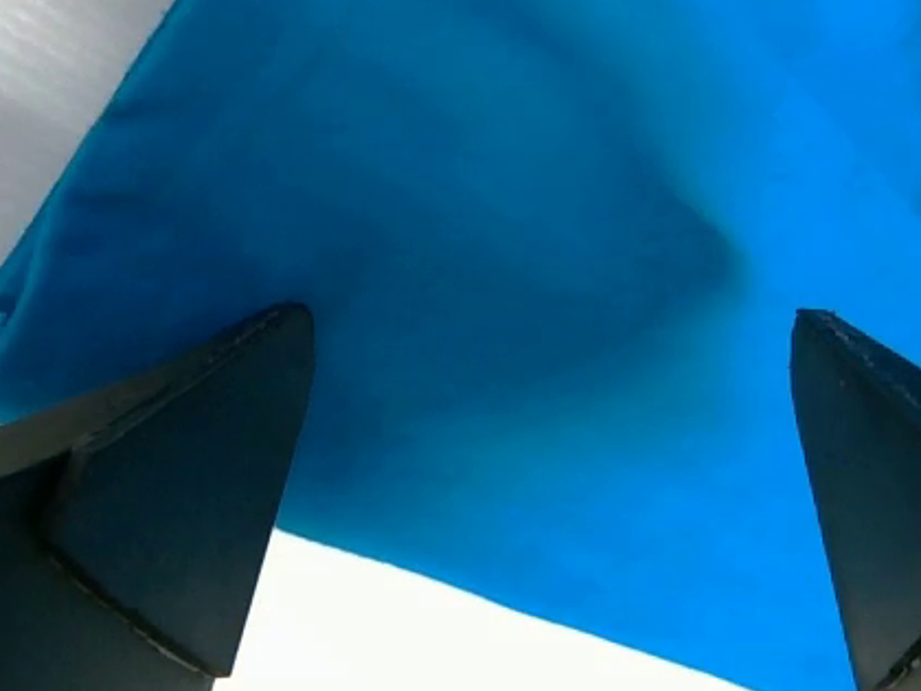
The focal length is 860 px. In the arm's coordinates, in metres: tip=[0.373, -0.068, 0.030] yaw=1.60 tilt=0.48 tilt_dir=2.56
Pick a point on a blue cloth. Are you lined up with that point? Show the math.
Blue cloth: pixel (630, 29)
Where the gripper would land: (529, 287)
Error right in the image ≈ 0.019 m
Error up in the image ≈ 0.046 m
Image right, in the arm's axes = (cos(yaw), sin(yaw)) = (cos(1.60), sin(1.60)) = (-0.029, 1.000)
Image up, in the arm's axes = (-sin(yaw), cos(yaw)) = (-1.000, -0.029)
Move = error right × image right + error up × image up = 0.019 × (-0.029, 1.000) + 0.046 × (-1.000, -0.029) = (-0.047, 0.018) m
Target = tip + move = (0.373, -0.068) + (-0.047, 0.018) = (0.326, -0.050) m
Distance to move = √((-0.047)² + 0.018²) = 0.050 m
Lined up (within 0.02 m)? 0.050 ≥ 0.02, so no
